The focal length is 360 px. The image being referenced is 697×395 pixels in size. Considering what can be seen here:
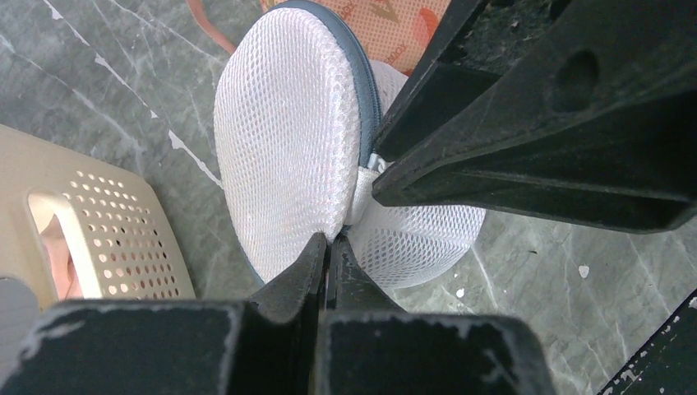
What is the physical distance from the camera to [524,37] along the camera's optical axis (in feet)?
0.265

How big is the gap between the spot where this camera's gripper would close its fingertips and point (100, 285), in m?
0.146

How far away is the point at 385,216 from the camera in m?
0.172

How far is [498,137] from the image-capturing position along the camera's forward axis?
68 millimetres

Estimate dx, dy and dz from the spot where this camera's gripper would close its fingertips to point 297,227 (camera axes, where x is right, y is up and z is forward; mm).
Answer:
(-17, 5, 16)

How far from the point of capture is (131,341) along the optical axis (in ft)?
0.104

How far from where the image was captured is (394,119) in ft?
0.374

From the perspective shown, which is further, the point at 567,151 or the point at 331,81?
the point at 331,81

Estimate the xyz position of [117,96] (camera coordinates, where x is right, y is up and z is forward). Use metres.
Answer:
(-0.229, 0.102, 0.349)

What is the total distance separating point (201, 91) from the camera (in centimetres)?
34.4

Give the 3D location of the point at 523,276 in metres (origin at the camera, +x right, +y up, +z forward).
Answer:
(0.152, -0.066, 0.304)

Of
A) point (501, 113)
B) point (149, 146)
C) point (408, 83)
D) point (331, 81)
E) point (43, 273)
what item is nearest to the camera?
point (501, 113)

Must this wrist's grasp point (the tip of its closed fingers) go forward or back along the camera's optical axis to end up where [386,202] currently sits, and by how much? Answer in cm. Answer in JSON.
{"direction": "back", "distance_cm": 3.0}

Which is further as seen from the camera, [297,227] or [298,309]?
[297,227]

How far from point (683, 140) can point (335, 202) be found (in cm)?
9.7

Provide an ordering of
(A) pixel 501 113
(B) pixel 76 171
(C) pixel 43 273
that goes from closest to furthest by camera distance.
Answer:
(A) pixel 501 113
(C) pixel 43 273
(B) pixel 76 171

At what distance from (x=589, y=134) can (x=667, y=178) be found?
18 millimetres

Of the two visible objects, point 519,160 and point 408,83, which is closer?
point 519,160

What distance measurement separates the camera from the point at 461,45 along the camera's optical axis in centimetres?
8.5

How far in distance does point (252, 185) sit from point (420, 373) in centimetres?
18.7

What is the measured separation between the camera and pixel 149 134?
342 millimetres

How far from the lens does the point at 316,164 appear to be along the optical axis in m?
0.147

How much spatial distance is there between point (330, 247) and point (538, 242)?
24.9cm

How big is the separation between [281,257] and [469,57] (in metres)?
0.135

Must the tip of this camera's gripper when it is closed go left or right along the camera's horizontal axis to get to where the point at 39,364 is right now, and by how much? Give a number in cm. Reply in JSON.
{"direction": "left", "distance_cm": 2.1}

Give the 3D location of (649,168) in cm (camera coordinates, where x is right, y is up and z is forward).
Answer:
(6.3, 0.7, 7.3)

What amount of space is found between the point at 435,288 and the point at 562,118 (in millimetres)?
272
